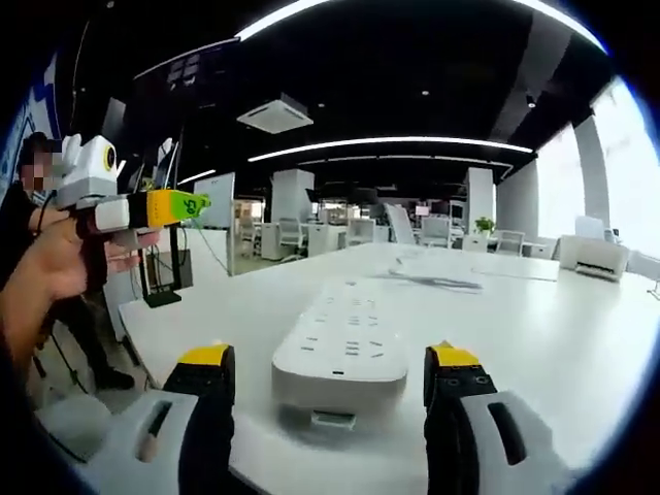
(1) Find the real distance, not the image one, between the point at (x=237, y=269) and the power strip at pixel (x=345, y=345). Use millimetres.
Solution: 3755 millimetres
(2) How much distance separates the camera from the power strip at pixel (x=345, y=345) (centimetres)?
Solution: 12 centimetres
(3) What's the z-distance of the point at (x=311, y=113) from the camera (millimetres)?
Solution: 3402 millimetres
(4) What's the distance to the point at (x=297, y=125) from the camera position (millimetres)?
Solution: 3309 millimetres
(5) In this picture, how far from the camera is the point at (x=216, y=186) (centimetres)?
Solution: 227 centimetres
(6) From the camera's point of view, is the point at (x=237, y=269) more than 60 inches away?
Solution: Yes
